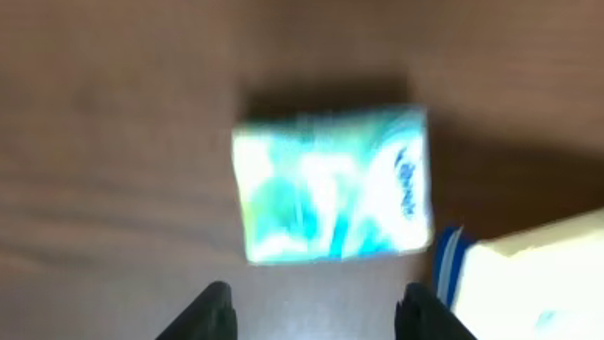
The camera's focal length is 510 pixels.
The distance from the camera to point (483,31) is 20.7 centimeters.
From where the picture was taken, point (229,160) is about 21.3 centimeters away.
Measured from the camera, point (356,78) is 20.9 centimeters away.
Point (183,199) is at a depth of 21.7 centimeters.
Measured from the camera, point (485,311) is 20.2 centimeters away.
Relative to the camera, point (399,75) sits at a depth of 20.9 centimeters.
